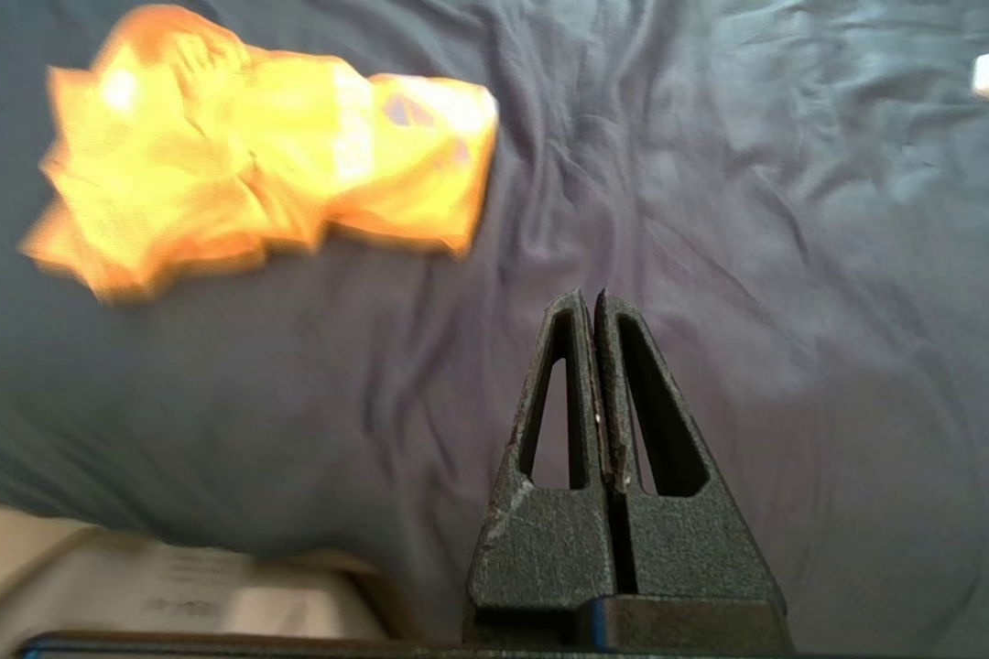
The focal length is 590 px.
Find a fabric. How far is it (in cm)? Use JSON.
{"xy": [232, 145], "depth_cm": 38.2}
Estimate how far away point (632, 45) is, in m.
0.543
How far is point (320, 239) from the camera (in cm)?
39.5
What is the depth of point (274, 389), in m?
0.359
